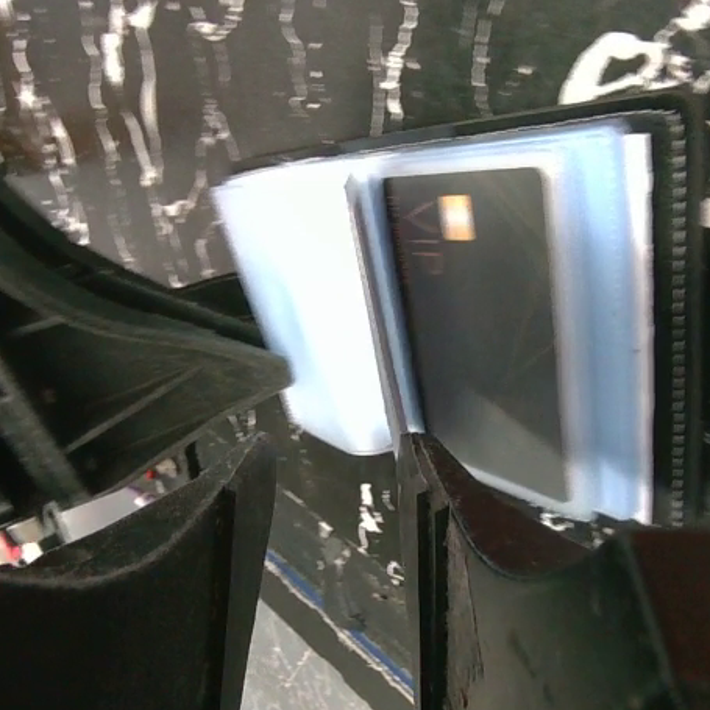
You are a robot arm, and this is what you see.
<question>Please estimate how far the black VIP credit card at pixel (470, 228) lies ahead of the gripper tips along its pointing axis. Answer in cm. A rough figure will do. Say it as you would aloud.</question>
<answer>four centimetres</answer>
<question>Is the card holder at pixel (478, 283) less than 3 centimetres away from the gripper tips or not? Write 1 for yes and 0 for no.</question>
<answer>0</answer>
<question>Is the black VIP credit card sitting left or right of the fingertips?</question>
<answer>right</answer>
